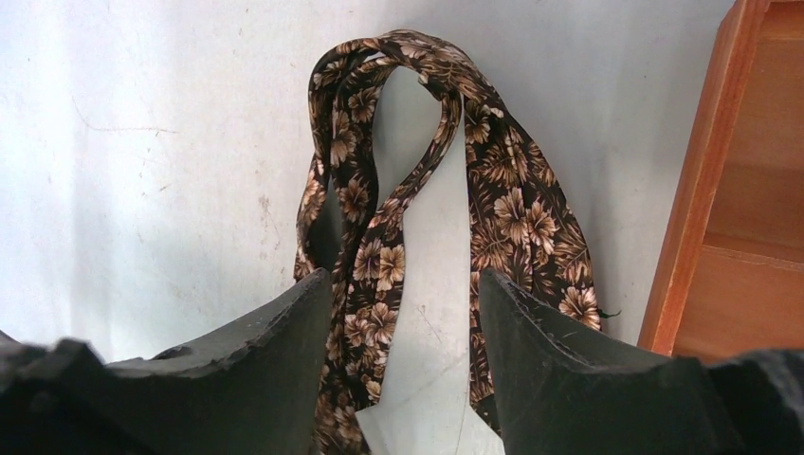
the fabric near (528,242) L/R of the jaws ... right
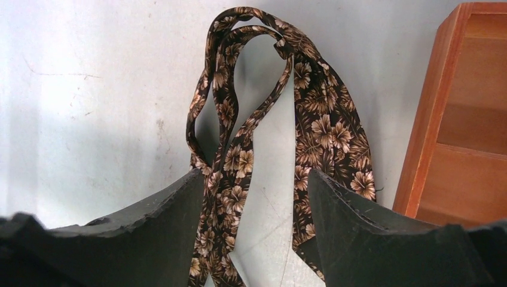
the fabric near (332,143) L/R of the jaws ... right
